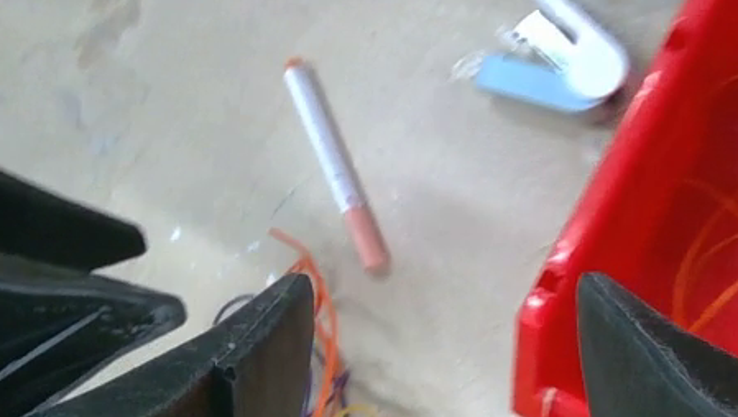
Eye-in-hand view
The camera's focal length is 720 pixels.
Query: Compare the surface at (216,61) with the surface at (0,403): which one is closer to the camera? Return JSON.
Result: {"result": "surface at (0,403)"}
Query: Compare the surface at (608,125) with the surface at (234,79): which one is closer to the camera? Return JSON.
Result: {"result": "surface at (608,125)"}
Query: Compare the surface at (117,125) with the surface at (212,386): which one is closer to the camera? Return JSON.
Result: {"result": "surface at (212,386)"}
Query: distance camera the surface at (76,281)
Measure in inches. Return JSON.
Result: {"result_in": 9.9}
